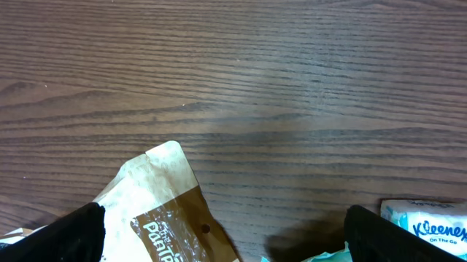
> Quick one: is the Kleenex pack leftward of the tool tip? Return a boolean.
False
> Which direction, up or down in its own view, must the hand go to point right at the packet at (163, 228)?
down
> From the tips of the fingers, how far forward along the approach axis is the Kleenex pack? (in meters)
0.037
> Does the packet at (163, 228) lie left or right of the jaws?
left
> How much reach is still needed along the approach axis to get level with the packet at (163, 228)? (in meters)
0.063
